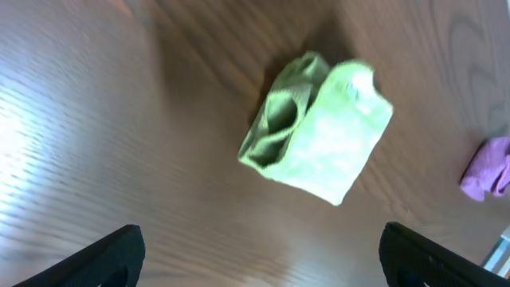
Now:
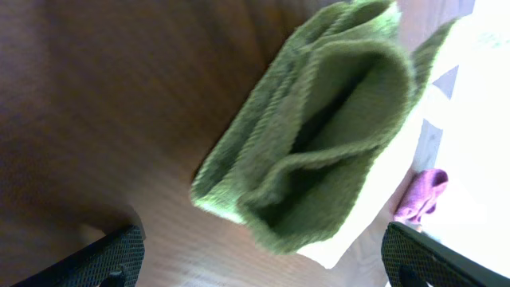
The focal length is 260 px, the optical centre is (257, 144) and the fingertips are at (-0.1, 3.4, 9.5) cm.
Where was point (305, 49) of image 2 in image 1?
[277, 86]
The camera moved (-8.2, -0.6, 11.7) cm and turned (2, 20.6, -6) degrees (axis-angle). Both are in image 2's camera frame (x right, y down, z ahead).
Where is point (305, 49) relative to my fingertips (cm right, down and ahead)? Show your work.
Same point in image 1: (277, 86)
Lens distortion: small
Corrected for the turn = (277, 86) rotated by (-2, -20.6, 6) degrees = (188, 91)
Shift in x = 188 - 305 = -117 px
Pixels from centre = 188 - 257 = -69 px
Depth = (focal length · move right - pixels from centre · move ahead) / shift = (260 · (-8.2) - (-69) · 11.7) / (-117) = (-2132 - (-807.3)) / (-117) = -1324.7 / (-117) = 11.3 cm
Right of the camera = (x - centre x) · depth / focal length = (305 - 257) · 11.3 / 260 = 2.1 cm
Down from the camera = (y - centre y) · depth / focal length = (49 - 144) · 11.3 / 260 = -4.1 cm
Offset = (right, down, depth) - fingertips = (2.1, -4.1, 11.3) - (-0.1, 3.4, 9.5) = (2.2, -7.5, 1.8) cm
Between the fingers? no
